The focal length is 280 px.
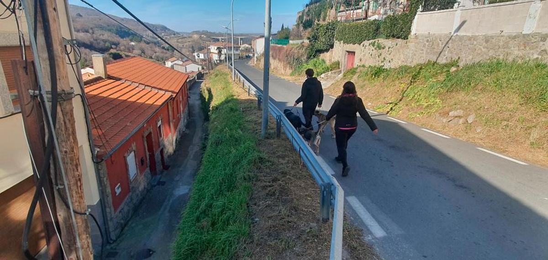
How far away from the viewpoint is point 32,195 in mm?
5500

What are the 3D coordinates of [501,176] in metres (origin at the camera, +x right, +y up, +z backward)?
(4.34, -0.89, -5.26)

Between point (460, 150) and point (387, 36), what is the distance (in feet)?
36.6

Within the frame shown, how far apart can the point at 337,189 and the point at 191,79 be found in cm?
4619

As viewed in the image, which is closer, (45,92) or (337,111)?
(45,92)

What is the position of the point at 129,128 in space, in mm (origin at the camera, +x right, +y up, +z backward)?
(-4561, 43, -8672)

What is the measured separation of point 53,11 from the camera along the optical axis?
9.21 ft

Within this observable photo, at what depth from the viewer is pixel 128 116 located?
9.70 m

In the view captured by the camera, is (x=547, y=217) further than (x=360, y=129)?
No

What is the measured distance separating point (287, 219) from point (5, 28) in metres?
5.58

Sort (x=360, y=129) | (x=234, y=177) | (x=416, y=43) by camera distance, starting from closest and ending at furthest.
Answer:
(x=234, y=177) → (x=360, y=129) → (x=416, y=43)

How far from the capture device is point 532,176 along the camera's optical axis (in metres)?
5.28

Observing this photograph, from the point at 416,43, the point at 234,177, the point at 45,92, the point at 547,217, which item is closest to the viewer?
the point at 45,92

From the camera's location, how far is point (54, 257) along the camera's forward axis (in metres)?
3.40

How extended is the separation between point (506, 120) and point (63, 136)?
31.4 feet

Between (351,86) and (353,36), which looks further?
(353,36)

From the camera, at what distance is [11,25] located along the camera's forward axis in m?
4.74

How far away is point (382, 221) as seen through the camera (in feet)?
12.9

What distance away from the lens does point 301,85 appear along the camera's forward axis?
20.5 m

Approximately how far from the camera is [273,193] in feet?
15.3

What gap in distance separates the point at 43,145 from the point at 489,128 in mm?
9488

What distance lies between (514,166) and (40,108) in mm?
8067

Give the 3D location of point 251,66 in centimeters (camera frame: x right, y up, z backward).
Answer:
(-378, 1061, -4606)
